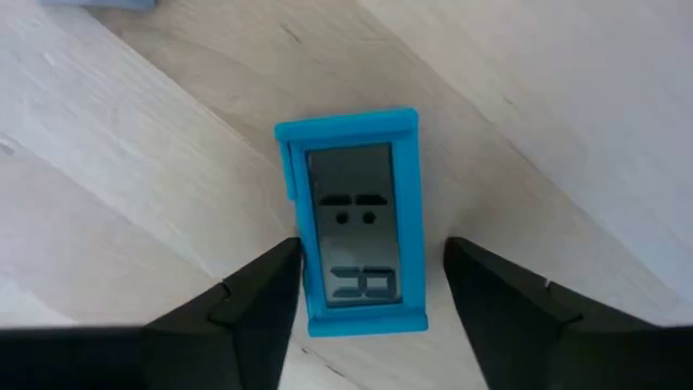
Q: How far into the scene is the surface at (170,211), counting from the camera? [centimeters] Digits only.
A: 10.7
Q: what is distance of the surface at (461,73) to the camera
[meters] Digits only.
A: 0.091
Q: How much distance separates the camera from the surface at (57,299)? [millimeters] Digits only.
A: 119
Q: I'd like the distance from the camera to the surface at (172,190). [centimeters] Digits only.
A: 10.5
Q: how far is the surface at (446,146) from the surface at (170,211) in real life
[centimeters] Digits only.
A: 8.4
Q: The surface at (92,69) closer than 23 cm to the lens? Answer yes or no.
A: Yes.
